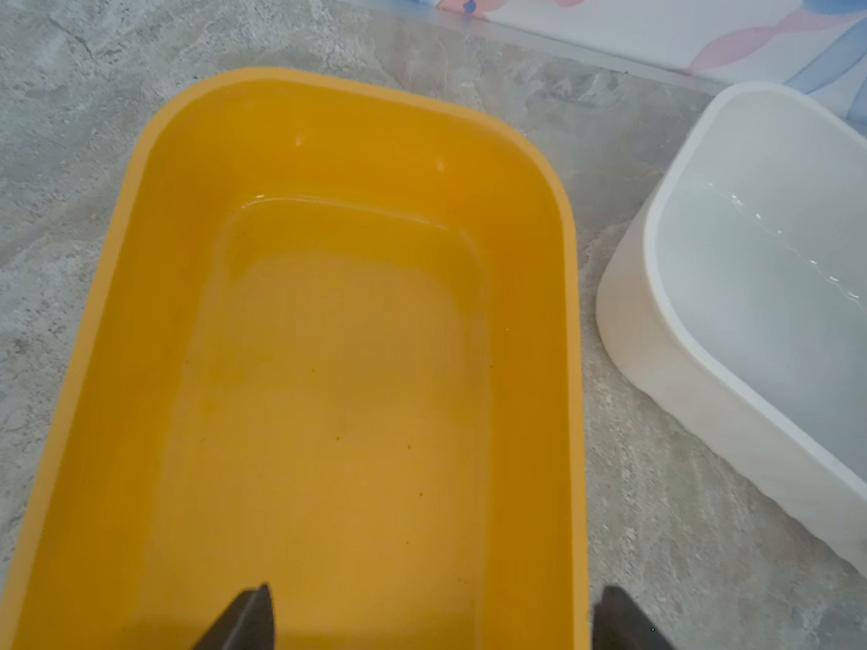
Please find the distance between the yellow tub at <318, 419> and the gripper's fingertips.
14.1 centimetres.
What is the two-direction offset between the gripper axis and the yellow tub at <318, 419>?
4.8 centimetres to the left, 5.1 centimetres down.
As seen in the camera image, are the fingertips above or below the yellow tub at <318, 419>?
Below.
